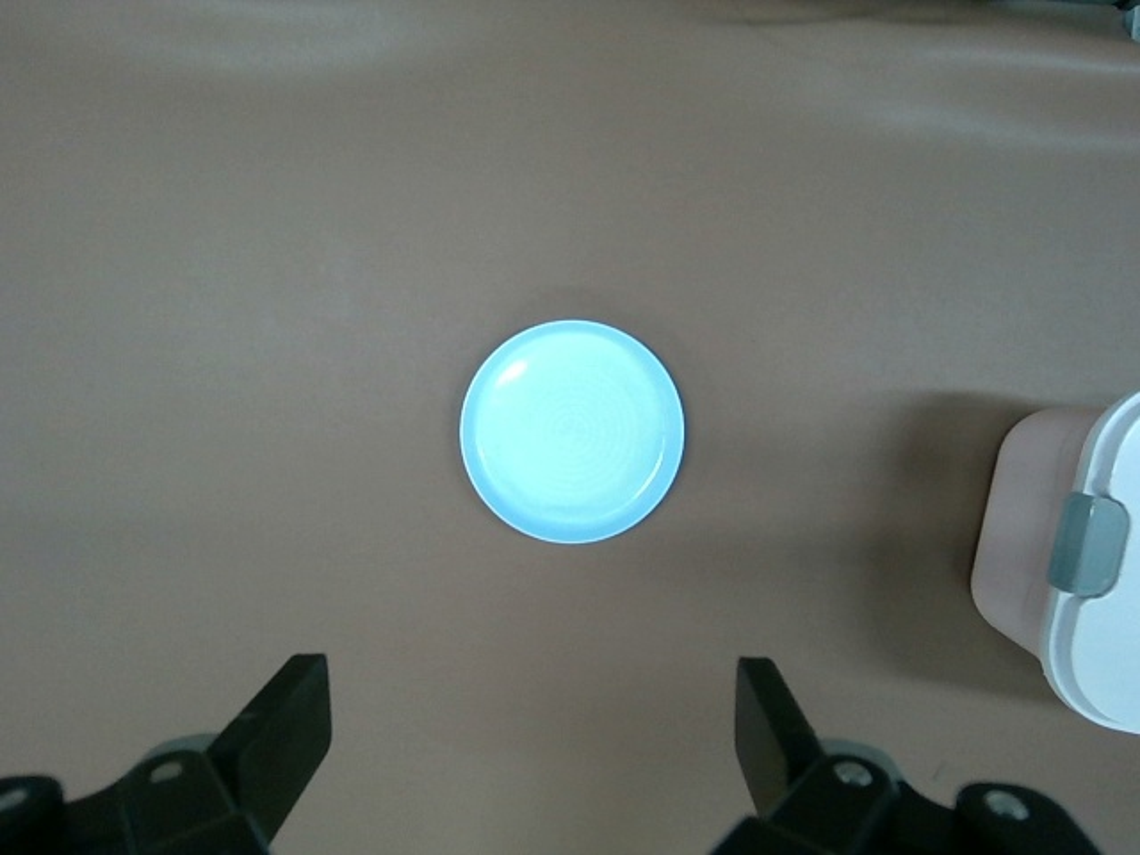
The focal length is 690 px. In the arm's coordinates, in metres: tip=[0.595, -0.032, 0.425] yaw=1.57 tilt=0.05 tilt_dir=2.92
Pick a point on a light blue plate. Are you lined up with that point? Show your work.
Light blue plate: at (572, 426)
Going straight down, the gripper lands at: (559, 490)
Offset right in the image ≈ 0.013 m
Offset up in the image ≈ 0.054 m
Image right, in the arm's axes = (cos(yaw), sin(yaw)) = (cos(1.57), sin(1.57)) = (0.001, 1.000)
Image up, in the arm's axes = (-sin(yaw), cos(yaw)) = (-1.000, 0.001)
Move = offset right × image right + offset up × image up = 0.013 × (0.001, 1.000) + 0.054 × (-1.000, 0.001) = (-0.054, 0.013) m
New position = tip + move = (0.595, -0.032) + (-0.054, 0.013) = (0.541, -0.019) m
Length of the move = √((-0.054)² + 0.013²) = 0.056 m
Lined up (within 0.02 m)? 0.056 ≥ 0.02, so no
